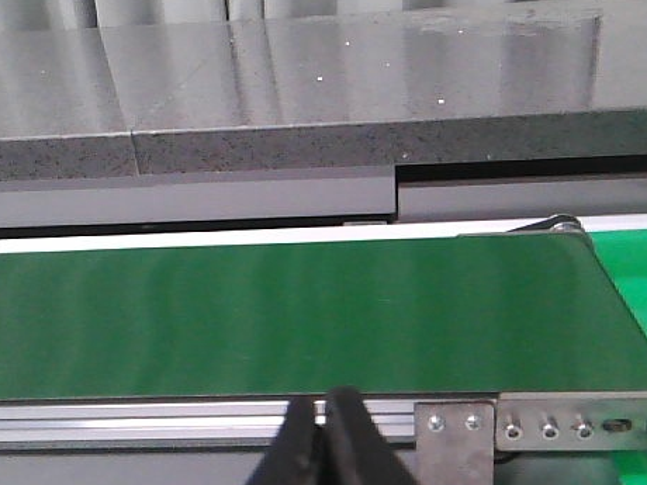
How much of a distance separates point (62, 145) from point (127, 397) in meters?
0.347

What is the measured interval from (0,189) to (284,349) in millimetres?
408

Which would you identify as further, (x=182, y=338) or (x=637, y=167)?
(x=637, y=167)

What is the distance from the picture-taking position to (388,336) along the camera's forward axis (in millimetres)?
336

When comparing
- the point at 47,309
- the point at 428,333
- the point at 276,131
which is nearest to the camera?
the point at 428,333

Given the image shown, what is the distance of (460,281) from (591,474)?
11.5cm

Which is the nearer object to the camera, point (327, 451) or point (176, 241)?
point (327, 451)

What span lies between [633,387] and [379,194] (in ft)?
1.133

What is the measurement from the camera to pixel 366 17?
1.073 metres

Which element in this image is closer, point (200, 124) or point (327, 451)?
point (327, 451)

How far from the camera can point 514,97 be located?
0.607 m

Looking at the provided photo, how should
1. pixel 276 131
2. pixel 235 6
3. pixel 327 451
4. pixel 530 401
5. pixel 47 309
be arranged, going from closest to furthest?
pixel 327 451
pixel 530 401
pixel 47 309
pixel 276 131
pixel 235 6

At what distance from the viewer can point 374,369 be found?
31.4 cm

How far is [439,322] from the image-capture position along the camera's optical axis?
13.55 inches

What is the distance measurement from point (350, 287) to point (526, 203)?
28.4 centimetres

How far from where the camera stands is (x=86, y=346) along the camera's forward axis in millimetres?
346

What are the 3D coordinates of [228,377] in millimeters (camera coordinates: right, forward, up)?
(-43, 316, -62)

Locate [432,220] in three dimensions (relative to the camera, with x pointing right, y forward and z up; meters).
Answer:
(0.098, 0.621, 0.020)

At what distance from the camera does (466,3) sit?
3.727 feet

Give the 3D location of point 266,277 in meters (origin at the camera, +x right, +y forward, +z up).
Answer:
(-0.033, 0.397, -0.020)

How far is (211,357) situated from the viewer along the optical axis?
33.0 cm

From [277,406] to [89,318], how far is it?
13.0 centimetres

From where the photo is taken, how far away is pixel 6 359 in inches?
13.40
